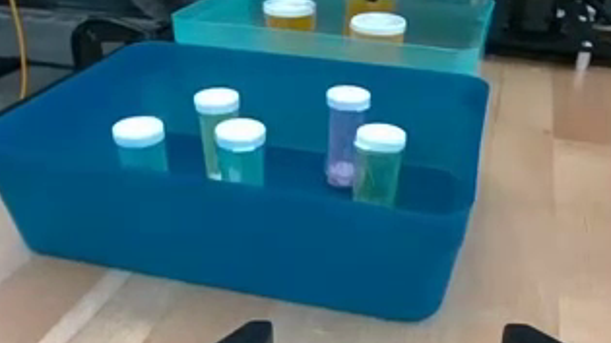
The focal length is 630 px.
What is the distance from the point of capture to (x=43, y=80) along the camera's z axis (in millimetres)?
2611

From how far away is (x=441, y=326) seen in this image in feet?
1.004

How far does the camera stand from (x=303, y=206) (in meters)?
0.285

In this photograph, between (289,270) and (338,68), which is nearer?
(289,270)

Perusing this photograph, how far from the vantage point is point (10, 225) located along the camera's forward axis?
1.260 ft

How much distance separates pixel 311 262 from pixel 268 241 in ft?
0.075

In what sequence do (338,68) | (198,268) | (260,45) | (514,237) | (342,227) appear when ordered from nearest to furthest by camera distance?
(342,227)
(198,268)
(514,237)
(338,68)
(260,45)

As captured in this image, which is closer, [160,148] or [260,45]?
[160,148]

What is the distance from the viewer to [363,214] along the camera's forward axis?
0.277m

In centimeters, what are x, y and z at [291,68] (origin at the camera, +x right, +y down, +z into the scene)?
(-0.9, -7.1, 45.3)

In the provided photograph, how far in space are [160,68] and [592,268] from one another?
1.070 ft

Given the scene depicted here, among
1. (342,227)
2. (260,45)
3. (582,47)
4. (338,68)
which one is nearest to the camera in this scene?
(342,227)

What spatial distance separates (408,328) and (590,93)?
39.1 centimetres

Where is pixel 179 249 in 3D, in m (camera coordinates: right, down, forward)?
(-0.064, 0.040, 0.320)

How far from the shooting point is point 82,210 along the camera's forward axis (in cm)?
32.5

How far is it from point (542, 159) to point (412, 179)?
11.1 centimetres

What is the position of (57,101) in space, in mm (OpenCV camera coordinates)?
(-148, -41, 389)

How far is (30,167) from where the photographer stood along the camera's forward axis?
1.049ft

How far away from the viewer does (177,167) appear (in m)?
0.451

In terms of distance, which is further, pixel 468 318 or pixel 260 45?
pixel 260 45

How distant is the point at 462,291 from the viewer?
33.1 centimetres

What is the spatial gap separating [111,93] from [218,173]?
0.099 metres

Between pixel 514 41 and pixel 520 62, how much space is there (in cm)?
2.3
